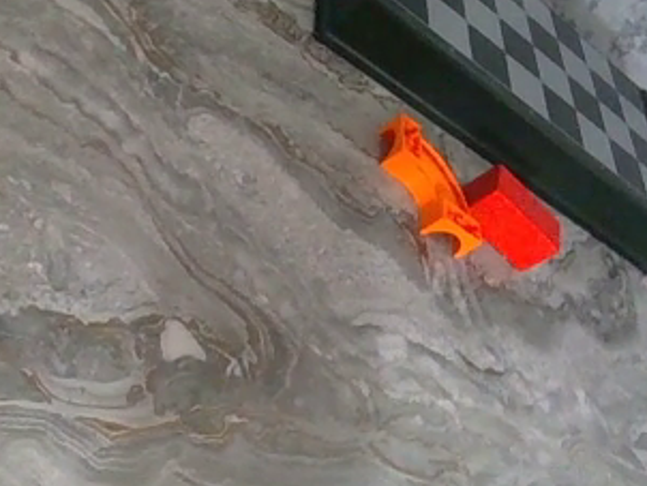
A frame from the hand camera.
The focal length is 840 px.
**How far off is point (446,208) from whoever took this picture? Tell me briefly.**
Looking through the camera, point (446,208) is about 49.6 cm away.

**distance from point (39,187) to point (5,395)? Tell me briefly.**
The Euclidean distance from point (39,187) to point (5,395) measures 8.8 cm.

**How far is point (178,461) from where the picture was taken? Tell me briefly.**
Seen from the camera, point (178,461) lies at a depth of 30.0 cm.

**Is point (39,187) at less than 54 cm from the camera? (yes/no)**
Yes.

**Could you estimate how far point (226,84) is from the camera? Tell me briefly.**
Point (226,84) lies at roughly 43.2 cm from the camera.

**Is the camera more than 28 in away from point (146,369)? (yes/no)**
No.

